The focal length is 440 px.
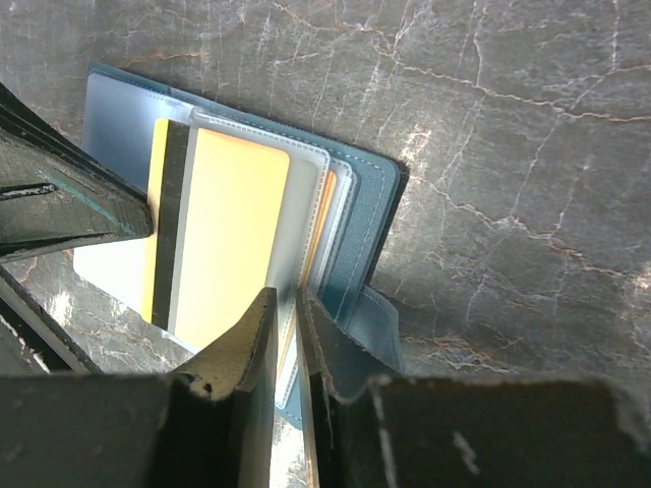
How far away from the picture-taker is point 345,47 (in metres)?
0.141

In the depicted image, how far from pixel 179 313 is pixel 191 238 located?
3.3 centimetres

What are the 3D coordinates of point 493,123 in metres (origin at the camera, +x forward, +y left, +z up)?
(0.123, -0.045, 0.033)

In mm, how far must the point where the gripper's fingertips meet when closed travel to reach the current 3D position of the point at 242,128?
60

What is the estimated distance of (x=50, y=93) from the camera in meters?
0.227

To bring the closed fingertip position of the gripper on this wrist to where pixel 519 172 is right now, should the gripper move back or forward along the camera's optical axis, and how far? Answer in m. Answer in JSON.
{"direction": "back", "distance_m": 0.028}

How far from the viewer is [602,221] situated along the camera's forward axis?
114mm

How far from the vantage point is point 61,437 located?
2.9 centimetres

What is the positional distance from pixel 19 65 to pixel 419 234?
0.252m

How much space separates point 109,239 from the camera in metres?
0.159

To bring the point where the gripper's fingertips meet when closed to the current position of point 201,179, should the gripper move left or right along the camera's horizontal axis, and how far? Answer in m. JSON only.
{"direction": "left", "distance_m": 0.031}

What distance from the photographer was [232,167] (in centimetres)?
14.7

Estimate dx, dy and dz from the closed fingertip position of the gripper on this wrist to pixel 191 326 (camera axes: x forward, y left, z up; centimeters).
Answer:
(2.1, 4.0, -1.5)

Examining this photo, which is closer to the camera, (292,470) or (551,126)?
(551,126)

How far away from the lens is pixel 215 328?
0.166m

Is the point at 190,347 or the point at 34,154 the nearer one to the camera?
the point at 34,154

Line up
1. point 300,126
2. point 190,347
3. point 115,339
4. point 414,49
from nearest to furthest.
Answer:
point 414,49
point 300,126
point 190,347
point 115,339

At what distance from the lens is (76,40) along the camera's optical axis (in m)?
0.211

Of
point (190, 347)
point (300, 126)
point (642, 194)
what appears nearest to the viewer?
point (642, 194)

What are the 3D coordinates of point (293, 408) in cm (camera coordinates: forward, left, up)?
(16.2, 1.2, -6.1)

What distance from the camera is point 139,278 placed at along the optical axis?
0.180 meters

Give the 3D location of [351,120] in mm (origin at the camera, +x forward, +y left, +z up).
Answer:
(143, -8, 40)

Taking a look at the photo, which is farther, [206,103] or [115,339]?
[115,339]

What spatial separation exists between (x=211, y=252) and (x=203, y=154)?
35mm

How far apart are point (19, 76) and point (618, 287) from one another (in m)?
0.302

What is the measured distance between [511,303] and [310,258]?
61 millimetres

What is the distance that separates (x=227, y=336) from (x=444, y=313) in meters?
0.068
